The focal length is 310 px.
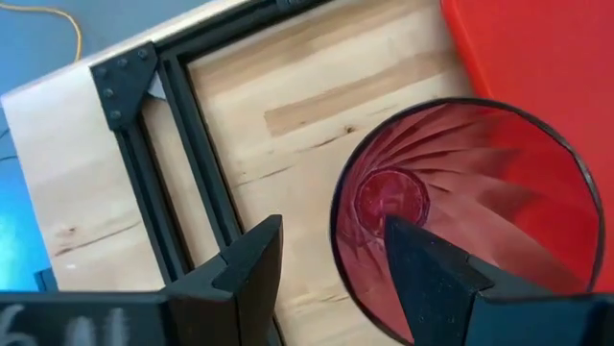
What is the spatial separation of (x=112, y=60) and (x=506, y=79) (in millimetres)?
335

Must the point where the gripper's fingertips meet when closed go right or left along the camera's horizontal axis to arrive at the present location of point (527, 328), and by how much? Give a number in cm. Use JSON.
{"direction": "right", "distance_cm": 2.4}

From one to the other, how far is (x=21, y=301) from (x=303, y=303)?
9.96 inches

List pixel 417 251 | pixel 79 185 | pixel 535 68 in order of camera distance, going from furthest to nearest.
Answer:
1. pixel 79 185
2. pixel 535 68
3. pixel 417 251

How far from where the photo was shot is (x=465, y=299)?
0.06m

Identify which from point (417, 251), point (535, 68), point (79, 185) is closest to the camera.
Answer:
point (417, 251)

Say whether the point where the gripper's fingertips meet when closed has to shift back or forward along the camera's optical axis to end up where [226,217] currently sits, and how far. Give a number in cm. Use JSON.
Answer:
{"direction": "forward", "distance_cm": 15.3}

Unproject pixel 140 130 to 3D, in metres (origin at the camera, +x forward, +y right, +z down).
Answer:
(0.270, -0.148, -0.040)

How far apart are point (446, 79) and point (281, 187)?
167mm

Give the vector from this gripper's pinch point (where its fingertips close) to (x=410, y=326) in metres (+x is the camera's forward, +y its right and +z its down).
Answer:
(-0.023, 0.018, 0.023)

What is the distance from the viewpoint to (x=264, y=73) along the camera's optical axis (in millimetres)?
277

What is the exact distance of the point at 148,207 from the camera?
0.26 meters

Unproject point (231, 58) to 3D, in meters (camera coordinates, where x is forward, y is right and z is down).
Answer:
(0.280, -0.070, -0.106)

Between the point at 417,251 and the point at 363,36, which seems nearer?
the point at 417,251

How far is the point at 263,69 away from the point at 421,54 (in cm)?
13.7

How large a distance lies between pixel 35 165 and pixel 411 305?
0.35 m

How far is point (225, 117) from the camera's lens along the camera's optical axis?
0.916 ft

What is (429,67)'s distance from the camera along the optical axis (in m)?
0.26

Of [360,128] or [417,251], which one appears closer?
[417,251]

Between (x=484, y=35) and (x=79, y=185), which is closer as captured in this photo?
(x=484, y=35)

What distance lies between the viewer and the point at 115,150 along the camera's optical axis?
274mm

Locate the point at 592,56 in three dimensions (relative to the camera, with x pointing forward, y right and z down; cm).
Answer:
(24.9, 22.9, -9.7)

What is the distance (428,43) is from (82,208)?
33.6cm

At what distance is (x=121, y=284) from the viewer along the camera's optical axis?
0.885 ft

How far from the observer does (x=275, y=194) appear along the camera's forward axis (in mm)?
273

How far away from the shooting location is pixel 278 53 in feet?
0.91

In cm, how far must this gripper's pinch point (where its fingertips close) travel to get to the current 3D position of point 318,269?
16.9
